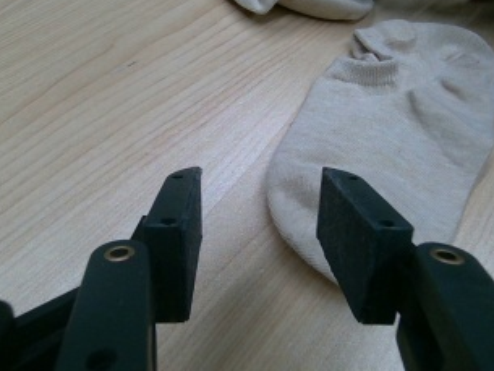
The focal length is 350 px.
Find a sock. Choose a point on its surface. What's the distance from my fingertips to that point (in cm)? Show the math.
Where the fingertips would meet: at (256, 200), depth ≈ 11.4 cm
Sock: at (392, 123), depth ≈ 17.1 cm
Ahead = object depth - fingertip depth = 17.1 - 11.4 = 5.7 cm
Right of the fingertips ≈ 7.2 cm
Down from the fingertips ≈ -3.3 cm
Total distance = √(ahead² + right² + down²) = √(5.7² + 7.2² + (-3.3)²) = 9.8 cm
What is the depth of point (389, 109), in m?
0.176
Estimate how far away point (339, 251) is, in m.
0.089
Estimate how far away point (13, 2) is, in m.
0.229
